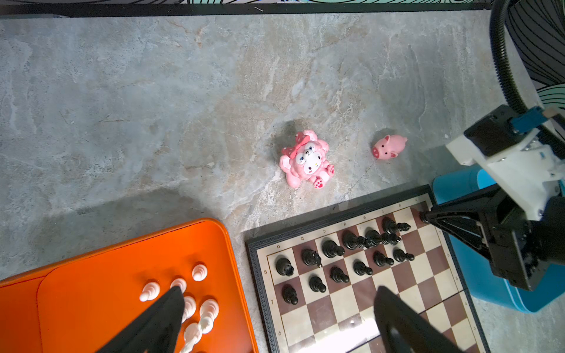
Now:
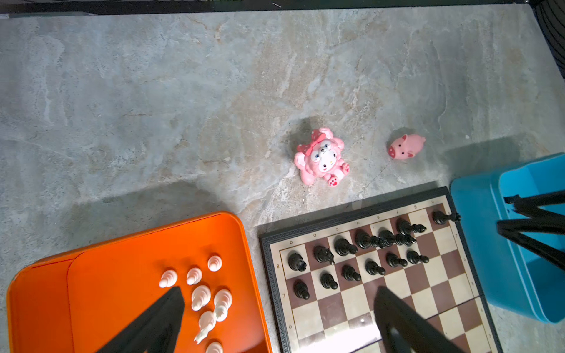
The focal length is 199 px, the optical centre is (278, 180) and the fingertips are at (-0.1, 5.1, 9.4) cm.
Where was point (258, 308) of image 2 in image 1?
[245, 317]
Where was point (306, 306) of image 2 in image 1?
[295, 311]
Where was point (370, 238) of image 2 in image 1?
[356, 238]
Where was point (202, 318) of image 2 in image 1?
[188, 331]
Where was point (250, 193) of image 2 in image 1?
[235, 198]
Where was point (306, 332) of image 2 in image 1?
[296, 338]
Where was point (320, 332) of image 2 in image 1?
[310, 336]
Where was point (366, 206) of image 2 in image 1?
[352, 207]
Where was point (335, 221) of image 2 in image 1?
[322, 223]
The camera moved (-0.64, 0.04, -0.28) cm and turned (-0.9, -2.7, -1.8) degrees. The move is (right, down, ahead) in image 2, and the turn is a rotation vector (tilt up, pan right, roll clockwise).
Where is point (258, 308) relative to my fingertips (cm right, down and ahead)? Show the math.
In image 1: (245, 317)
Lens distortion: small
With the camera's turn undone = (245, 317) rotated by (0.9, 2.7, 1.8) degrees = (251, 311)
Parallax in x = 251 - 258 = -7 px, too small to triangulate
Estimated depth ≈ 22.7 cm
Right of the camera ≈ -2.3 cm
Down from the camera ≈ 13.6 cm
From the fingertips = (right, down, depth) - fingertips = (-2.3, 13.6, 22.7) - (-0.1, 5.1, 9.4) = (-2.2, 8.5, 13.3) cm
Between the fingers? no
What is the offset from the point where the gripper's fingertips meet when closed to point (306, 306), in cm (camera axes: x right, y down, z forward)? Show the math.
In image 1: (295, 311)
Lens distortion: small
With the camera's turn undone = (295, 311) rotated by (0.9, 2.7, 1.8) degrees = (300, 308)
Parallax in x = 300 - 306 = -6 px, too small to triangulate
Estimated depth ≈ 22.7 cm
Right of the camera ≈ 3.2 cm
Down from the camera ≈ 13.4 cm
From the fingertips = (right, down, depth) - fingertips = (3.2, 13.4, 22.7) - (-0.1, 5.1, 9.4) = (3.3, 8.3, 13.3) cm
Between the fingers? no
